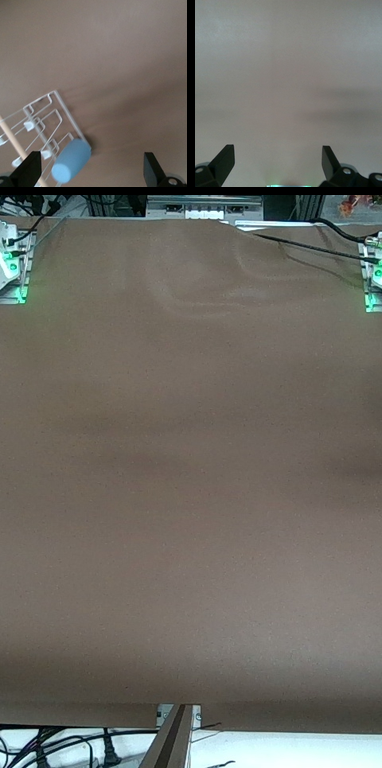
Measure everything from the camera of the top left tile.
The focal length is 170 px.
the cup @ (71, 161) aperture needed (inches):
2.8
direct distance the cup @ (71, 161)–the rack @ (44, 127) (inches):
7.1
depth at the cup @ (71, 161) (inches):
17.4
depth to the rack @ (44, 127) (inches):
22.4
